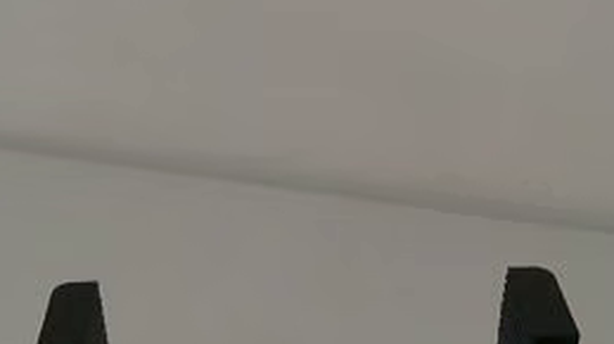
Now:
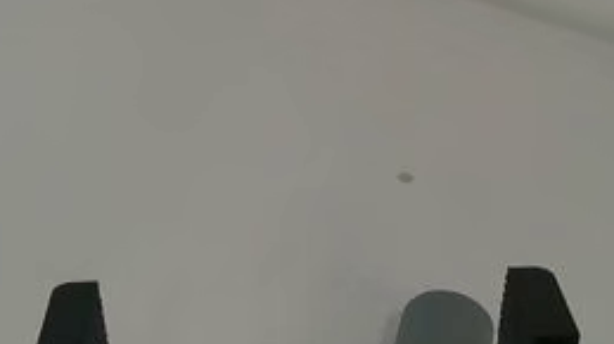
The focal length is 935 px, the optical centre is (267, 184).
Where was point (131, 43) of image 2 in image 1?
out of view
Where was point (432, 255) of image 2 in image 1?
out of view
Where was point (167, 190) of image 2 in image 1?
out of view
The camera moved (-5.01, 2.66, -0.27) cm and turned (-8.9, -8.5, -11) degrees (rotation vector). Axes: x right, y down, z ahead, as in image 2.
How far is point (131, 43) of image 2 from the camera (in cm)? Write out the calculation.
Match in image 1: out of view, so can't triangulate
Depth ≈ 39.6 cm
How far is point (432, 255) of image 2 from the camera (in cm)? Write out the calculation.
Match in image 1: out of view, so can't triangulate
Depth ≈ 32.2 cm
